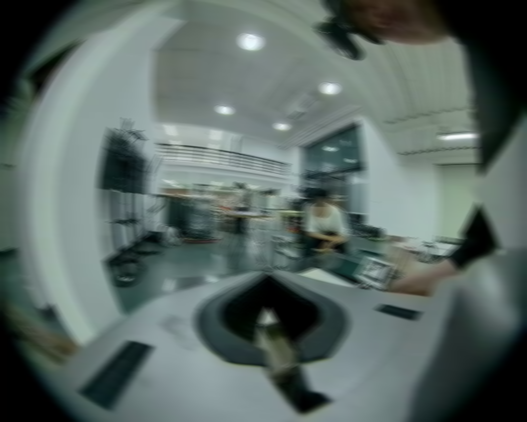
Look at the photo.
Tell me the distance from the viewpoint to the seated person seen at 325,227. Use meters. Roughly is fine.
About 1.2 m.
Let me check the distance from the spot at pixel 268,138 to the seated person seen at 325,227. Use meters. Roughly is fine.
About 6.5 m.
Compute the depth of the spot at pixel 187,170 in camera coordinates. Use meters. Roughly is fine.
About 4.8 m.
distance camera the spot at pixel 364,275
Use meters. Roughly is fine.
About 0.2 m.
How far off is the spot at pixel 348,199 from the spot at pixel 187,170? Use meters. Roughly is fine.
About 7.0 m.
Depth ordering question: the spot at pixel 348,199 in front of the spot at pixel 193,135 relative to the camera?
Yes.
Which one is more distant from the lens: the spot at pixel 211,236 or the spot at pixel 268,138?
The spot at pixel 268,138.
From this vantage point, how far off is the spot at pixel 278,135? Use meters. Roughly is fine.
About 6.5 m.
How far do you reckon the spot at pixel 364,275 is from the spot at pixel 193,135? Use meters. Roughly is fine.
About 8.6 m.
